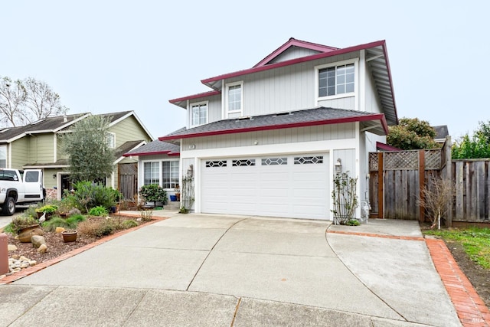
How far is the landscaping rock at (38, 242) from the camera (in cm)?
584.0
